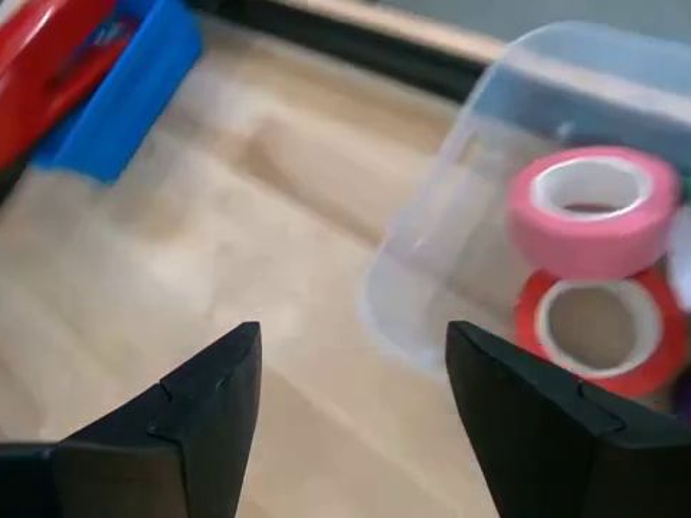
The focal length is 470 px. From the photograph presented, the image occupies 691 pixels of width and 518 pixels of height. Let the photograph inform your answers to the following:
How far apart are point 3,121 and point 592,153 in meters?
0.327

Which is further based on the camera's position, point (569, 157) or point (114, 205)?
point (114, 205)

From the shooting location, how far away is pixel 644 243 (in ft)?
0.598

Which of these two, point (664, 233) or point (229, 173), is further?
point (229, 173)

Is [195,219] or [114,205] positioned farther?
[114,205]

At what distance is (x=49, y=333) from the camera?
1.075 feet

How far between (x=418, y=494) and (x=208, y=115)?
0.280 metres

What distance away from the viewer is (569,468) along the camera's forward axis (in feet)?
0.215

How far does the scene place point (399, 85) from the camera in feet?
0.947

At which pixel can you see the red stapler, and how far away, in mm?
(20, 72), 275 mm

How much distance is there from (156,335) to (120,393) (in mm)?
44

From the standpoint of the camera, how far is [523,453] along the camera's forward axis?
77 mm

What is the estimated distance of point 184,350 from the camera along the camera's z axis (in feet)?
0.944

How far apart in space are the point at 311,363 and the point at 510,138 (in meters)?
0.163

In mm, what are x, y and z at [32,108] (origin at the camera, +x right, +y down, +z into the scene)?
(-202, -97, 285)

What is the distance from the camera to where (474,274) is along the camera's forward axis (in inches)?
9.59

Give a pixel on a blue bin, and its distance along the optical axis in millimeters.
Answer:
(128, 89), 312 millimeters

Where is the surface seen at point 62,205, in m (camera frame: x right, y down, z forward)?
(-0.230, -0.044, 0.361)

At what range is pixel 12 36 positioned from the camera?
275 mm
